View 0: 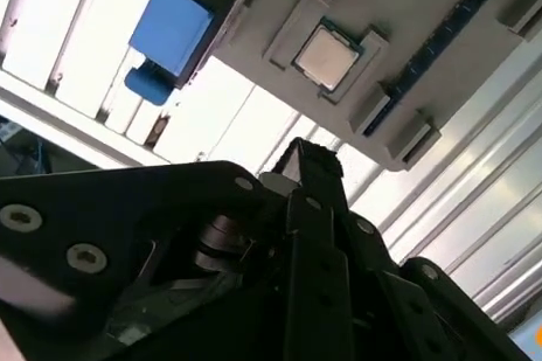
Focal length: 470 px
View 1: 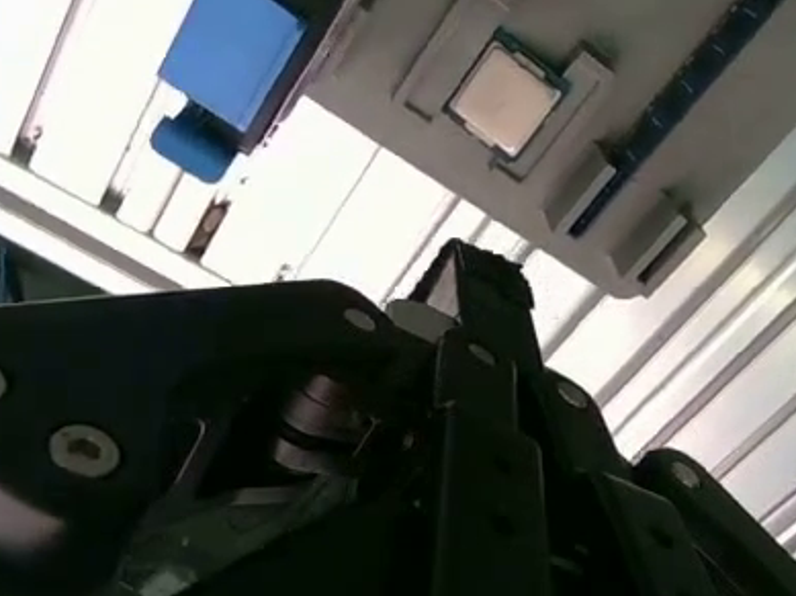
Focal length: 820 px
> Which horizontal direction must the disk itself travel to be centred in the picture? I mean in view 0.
Right
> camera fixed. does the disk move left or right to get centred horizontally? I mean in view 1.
Right
